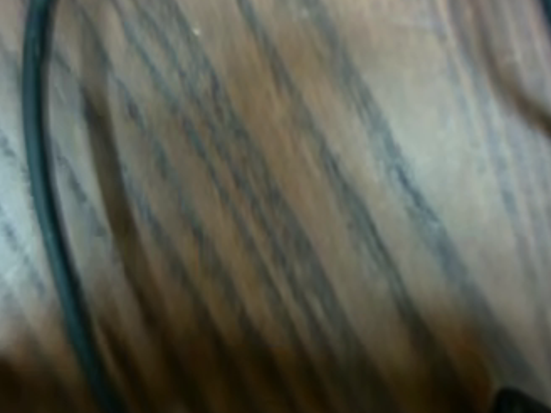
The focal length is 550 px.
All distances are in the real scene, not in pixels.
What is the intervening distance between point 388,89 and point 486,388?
56 millimetres

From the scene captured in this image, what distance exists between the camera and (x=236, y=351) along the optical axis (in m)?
0.10

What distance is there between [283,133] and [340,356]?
41 mm

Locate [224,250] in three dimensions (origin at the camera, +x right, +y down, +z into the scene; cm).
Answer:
(-0.9, 0.8, 9.6)

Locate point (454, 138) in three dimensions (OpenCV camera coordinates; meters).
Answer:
(0.030, -0.011, 0.095)

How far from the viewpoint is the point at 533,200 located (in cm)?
9.7

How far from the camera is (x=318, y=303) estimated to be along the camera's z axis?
0.10 metres

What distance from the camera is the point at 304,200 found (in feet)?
0.31

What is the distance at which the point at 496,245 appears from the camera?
0.321ft

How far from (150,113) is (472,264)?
0.06 metres

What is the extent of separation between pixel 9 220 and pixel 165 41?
4.2 centimetres

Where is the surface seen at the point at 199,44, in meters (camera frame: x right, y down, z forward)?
(-0.013, -0.027, 0.091)

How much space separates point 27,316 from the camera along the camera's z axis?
9.6 centimetres

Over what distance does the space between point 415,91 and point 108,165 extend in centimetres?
5.4

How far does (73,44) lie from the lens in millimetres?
90

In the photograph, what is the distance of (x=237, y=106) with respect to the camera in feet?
0.30

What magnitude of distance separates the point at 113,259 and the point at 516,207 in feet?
0.23

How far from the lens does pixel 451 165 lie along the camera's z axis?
9.6cm
